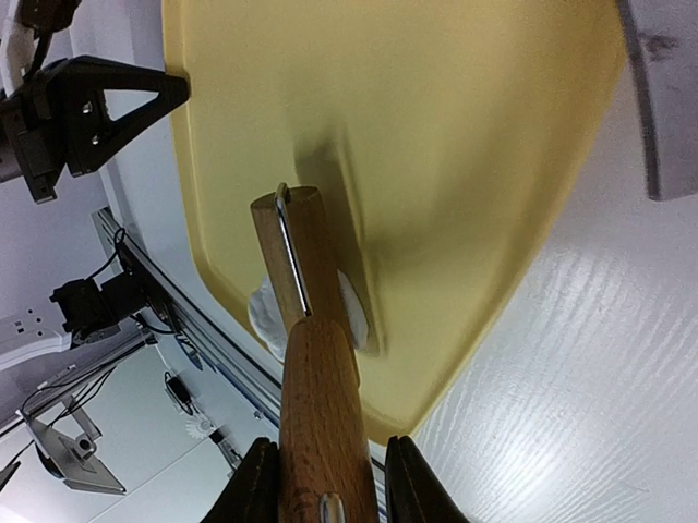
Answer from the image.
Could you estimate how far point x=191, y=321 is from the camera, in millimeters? 432 millimeters
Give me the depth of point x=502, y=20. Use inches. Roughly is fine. 3 inches
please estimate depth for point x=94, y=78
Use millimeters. 164 millimeters
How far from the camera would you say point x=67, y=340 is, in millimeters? 404 millimeters
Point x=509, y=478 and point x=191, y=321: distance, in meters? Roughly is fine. 0.38 meters
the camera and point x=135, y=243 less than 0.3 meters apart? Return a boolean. false
